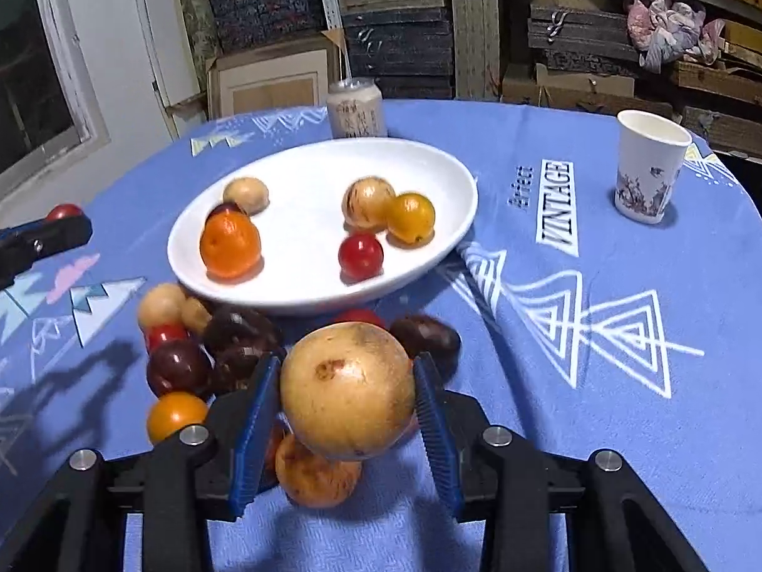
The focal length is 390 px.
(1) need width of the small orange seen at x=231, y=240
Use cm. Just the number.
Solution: 4.5
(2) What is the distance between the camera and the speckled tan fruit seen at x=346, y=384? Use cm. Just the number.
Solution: 10.3
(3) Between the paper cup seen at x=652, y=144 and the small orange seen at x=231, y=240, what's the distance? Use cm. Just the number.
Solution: 33.1
